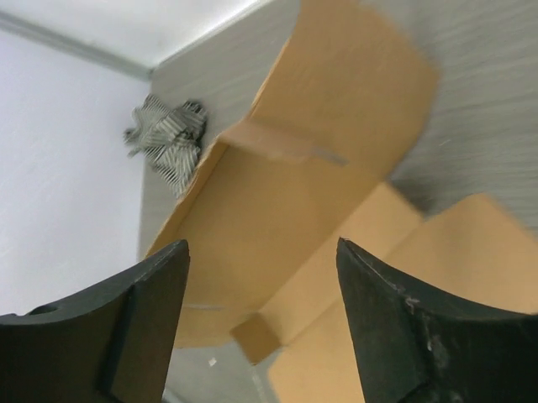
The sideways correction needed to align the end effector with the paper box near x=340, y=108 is 6.6 centimeters right.
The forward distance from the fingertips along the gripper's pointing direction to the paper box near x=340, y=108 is 15.7 centimeters.
